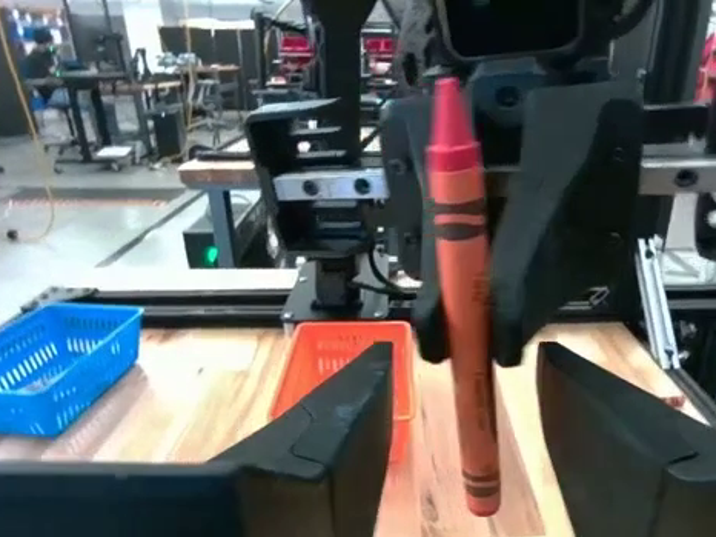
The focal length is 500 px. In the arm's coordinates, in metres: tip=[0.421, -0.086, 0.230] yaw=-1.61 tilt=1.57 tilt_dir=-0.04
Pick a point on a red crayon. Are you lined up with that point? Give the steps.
Red crayon: pixel (457, 293)
Spot straight below the gripper: (471, 367)
Offset right in the image ≈ -0.006 m
Offset up in the image ≈ -0.011 m, after correcting for the viewing angle (in raw pixels, the point is above the landing spot)
Image right, in the arm's axes = (cos(yaw), sin(yaw)) = (cos(-1.61), sin(-1.61)) = (-0.039, -0.999)
Image up, in the arm's axes = (-sin(yaw), cos(yaw)) = (0.999, -0.039)
Move = offset right × image right + offset up × image up = -0.006 × (-0.039, -0.999) + (-0.011) × (0.999, -0.039) = (-0.011, 0.006) m
Goal = tip + move = (0.421, -0.086) + (-0.011, 0.006) = (0.410, -0.080) m
Length of the move = √((-0.011)² + 0.006²) = 0.013 m
Lined up (within 0.02 m)? 0.013 < 0.02, so yes
